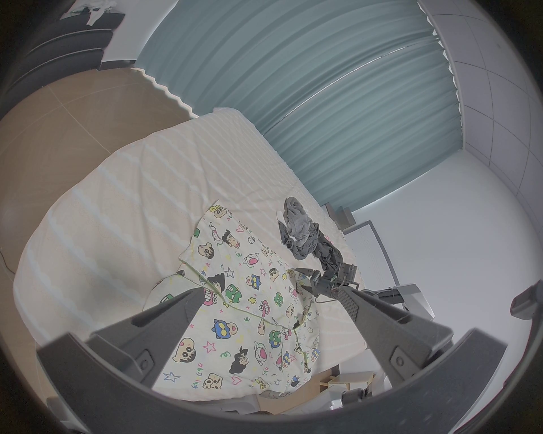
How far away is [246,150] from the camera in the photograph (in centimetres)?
77.3

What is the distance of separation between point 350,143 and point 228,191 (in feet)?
4.958

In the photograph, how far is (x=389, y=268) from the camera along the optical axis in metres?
1.277

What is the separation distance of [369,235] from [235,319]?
1940 millimetres

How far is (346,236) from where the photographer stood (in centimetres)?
188.8

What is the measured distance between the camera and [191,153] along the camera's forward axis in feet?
1.410

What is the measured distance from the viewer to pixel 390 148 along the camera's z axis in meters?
1.322

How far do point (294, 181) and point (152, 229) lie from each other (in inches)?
45.10

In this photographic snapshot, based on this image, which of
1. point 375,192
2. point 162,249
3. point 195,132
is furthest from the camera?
point 375,192

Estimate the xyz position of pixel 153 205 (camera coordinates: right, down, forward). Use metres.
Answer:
(-0.257, -0.026, 0.269)

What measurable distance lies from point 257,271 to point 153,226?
0.300 metres

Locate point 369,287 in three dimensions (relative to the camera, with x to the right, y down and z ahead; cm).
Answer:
(105.3, 75.4, 129.3)

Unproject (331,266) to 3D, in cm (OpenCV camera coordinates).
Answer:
(36.7, 30.1, 83.1)

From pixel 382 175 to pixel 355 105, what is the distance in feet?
3.224

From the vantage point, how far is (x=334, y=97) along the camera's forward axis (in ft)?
3.502

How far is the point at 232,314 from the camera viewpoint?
11.22 inches

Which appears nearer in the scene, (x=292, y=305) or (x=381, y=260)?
(x=292, y=305)

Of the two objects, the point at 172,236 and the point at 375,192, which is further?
the point at 375,192

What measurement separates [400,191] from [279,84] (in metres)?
2.048

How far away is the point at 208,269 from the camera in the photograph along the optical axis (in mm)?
290

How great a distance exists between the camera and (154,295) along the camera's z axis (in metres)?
0.184

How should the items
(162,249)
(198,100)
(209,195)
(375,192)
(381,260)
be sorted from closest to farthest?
(162,249) < (209,195) < (198,100) < (381,260) < (375,192)
